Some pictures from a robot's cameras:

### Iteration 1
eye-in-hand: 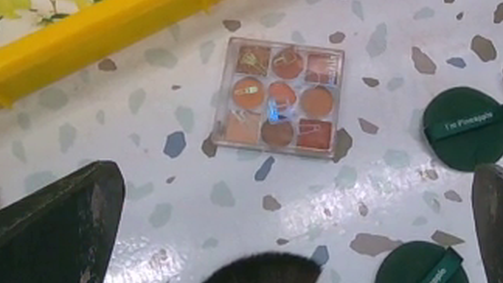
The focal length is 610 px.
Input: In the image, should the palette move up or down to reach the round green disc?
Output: down

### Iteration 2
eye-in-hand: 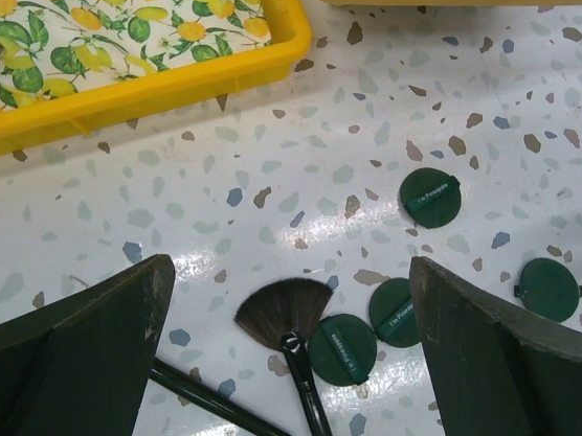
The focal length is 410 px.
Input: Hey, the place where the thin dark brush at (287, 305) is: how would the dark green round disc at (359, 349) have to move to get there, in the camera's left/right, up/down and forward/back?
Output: left: 5.4 cm; up: 3.4 cm; back: 0.2 cm
